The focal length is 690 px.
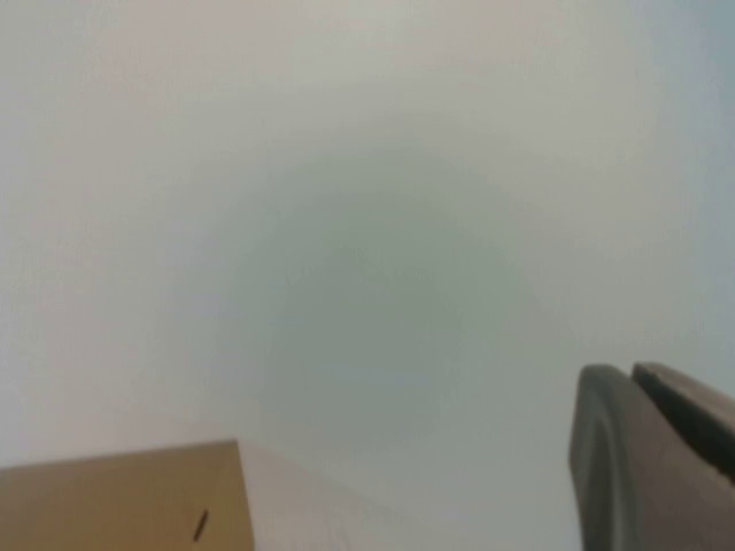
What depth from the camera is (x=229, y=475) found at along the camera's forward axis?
0.746 meters

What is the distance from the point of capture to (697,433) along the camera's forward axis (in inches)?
3.51

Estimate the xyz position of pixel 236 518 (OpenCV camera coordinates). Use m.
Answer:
(-0.129, 0.249, 0.738)

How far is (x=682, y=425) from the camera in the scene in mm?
92

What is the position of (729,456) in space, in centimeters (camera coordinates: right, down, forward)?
(4.4, 2.1, 8.4)

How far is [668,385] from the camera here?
0.104 meters

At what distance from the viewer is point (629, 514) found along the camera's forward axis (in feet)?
0.232

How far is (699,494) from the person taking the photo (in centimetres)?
7.9

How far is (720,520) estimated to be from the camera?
0.073 metres

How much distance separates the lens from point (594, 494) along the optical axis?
74 millimetres

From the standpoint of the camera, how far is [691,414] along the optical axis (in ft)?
0.307
